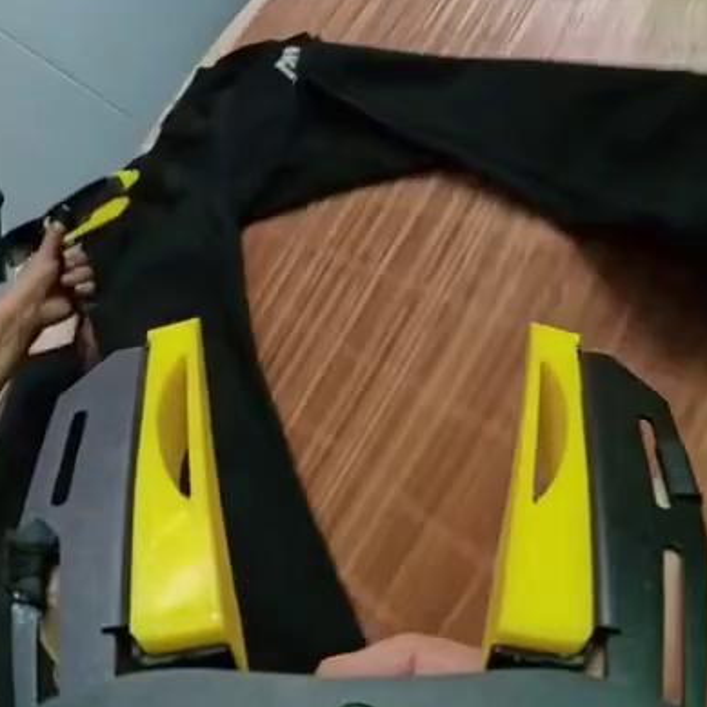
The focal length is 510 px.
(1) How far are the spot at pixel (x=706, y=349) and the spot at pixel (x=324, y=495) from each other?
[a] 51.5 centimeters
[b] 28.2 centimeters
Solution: b
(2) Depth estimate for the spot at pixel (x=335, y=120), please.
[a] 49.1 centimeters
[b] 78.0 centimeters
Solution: a
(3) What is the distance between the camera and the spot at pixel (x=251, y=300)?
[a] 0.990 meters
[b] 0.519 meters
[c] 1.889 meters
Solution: b
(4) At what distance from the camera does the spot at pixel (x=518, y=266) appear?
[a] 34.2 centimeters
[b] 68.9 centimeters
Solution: a
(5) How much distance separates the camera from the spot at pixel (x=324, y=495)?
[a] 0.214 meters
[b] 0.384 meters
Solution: b
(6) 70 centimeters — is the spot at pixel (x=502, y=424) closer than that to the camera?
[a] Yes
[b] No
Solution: a
